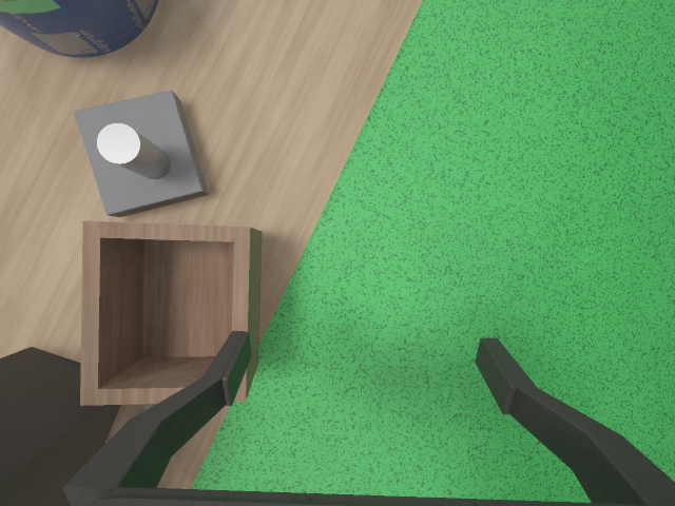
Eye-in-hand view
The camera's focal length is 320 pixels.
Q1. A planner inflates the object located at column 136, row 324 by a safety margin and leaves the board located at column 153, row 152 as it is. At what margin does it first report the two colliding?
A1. Approx. 0.4 in

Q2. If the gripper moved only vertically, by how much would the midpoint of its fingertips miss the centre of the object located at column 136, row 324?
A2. Approx. 3.7 in

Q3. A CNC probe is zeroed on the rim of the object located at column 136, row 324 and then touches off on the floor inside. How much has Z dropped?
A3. Approx. 1.9 in

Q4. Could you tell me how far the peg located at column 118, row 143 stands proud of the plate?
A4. Approx. 1.6 in

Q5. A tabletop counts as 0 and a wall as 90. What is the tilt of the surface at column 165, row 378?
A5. Approx. 90°

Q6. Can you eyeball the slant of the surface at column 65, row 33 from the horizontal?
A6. Approx. 86°

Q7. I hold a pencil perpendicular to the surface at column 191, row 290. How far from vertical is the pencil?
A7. Approx. 0°

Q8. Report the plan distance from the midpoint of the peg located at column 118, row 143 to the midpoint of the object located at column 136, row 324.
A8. Approx. 3.5 in

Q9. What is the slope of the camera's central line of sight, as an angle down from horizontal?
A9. Approx. 83°

